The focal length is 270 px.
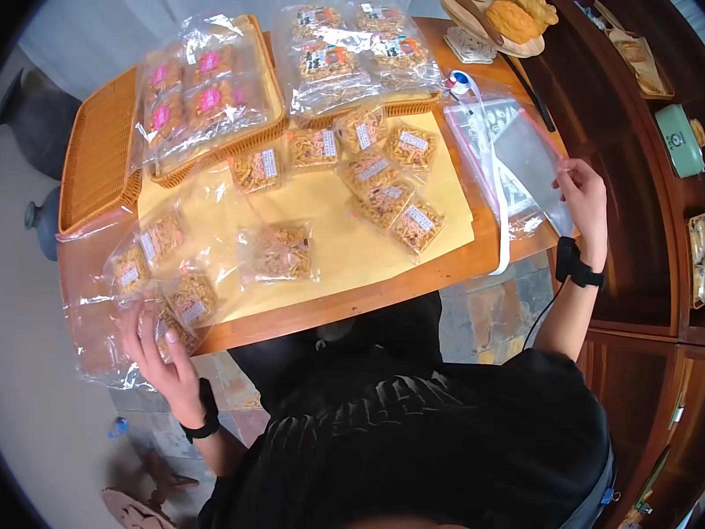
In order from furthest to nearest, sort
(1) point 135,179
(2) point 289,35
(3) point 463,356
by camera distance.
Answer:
(3) point 463,356 → (1) point 135,179 → (2) point 289,35

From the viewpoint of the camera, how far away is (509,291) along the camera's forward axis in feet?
3.82

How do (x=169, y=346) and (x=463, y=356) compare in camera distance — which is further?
(x=463, y=356)

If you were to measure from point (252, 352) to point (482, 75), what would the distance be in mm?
774

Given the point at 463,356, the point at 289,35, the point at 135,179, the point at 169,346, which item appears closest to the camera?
the point at 169,346

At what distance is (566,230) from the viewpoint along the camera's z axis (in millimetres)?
416

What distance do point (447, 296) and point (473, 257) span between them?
0.77 meters

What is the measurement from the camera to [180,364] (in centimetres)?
25.9

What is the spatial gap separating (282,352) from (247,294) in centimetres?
20.6

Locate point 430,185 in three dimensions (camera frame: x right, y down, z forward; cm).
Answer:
(12.0, -12.4, 39.9)

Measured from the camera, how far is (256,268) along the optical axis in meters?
0.36

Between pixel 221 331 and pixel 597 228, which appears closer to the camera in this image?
pixel 597 228

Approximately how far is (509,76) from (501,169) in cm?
27.7

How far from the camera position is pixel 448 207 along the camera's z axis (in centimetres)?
40.2

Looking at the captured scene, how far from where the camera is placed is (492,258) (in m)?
0.41

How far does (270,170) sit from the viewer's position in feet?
1.17

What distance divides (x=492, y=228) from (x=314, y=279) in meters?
0.30

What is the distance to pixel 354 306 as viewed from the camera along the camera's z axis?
39.0 cm

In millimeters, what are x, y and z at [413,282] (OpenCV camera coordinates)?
(91, 27, 399)

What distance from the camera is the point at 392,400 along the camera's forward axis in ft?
0.96

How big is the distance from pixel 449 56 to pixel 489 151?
0.766ft

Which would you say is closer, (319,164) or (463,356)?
(319,164)

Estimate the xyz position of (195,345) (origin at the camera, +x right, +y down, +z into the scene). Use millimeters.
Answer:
(-238, 121, 347)
